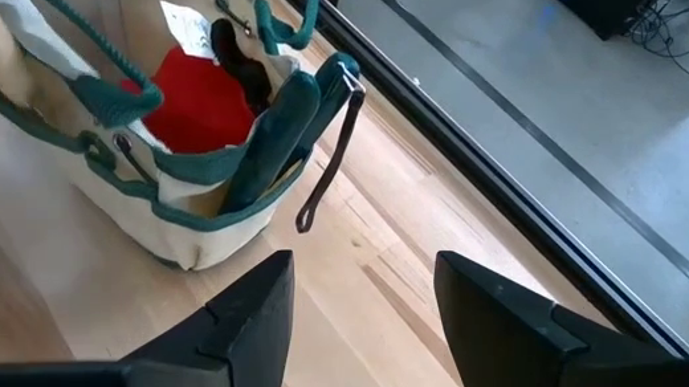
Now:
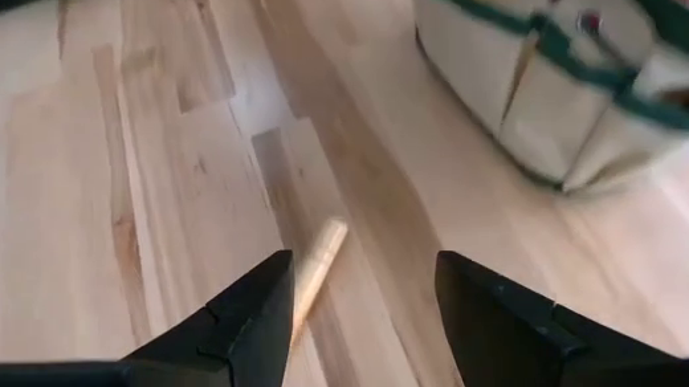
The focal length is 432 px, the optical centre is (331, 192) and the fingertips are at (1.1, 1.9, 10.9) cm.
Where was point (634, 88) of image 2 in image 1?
[159, 199]
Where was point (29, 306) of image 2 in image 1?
out of view
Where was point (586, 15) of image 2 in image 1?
[119, 137]
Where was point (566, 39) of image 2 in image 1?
[113, 157]
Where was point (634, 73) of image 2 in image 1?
[157, 187]
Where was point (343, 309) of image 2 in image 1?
out of view
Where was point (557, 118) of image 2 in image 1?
[138, 219]
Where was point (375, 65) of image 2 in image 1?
[1, 165]
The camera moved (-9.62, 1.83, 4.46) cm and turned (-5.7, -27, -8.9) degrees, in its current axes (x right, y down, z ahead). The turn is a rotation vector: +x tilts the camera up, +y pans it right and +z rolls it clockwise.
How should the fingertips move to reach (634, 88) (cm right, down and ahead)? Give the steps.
Same point in image 1: (159, 199)
Lens distortion: small
With the camera's turn undone = (159, 199) rotated by (5.7, 27, 8.9) degrees = (374, 147)
Parallax in x = 374 - 634 = -260 px
Pixels from centre = 374 - 331 = 43 px
Depth = (focal length * move right - pixels from centre * move ahead) / parallax = (432 * (-9.62) - 43 * 4.46) / (-260) = (-4155.84 - 191.78) / (-260) = -4347.62 / (-260) = 16.7 cm
Right of the camera ~ 11.9 cm
Down from the camera ~ -4.1 cm
Offset = (right, down, depth) - fingertips = (11.9, -4.1, 16.7) - (1.1, 1.9, 10.9) = (10.8, -6.0, 5.8) cm
Would the fingertips close on that exact spot? no
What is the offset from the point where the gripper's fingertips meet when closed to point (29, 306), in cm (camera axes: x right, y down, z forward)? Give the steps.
Same point in image 1: out of view, so can't triangulate
Depth by eye ~ 26.2 cm
Right of the camera ~ -18.6 cm
Down from the camera ~ 7.1 cm
Offset = (right, down, depth) - fingertips = (-18.6, 7.1, 26.2) - (1.1, 1.9, 10.9) = (-19.7, 5.2, 15.3) cm
Would the fingertips close on that exact spot? no
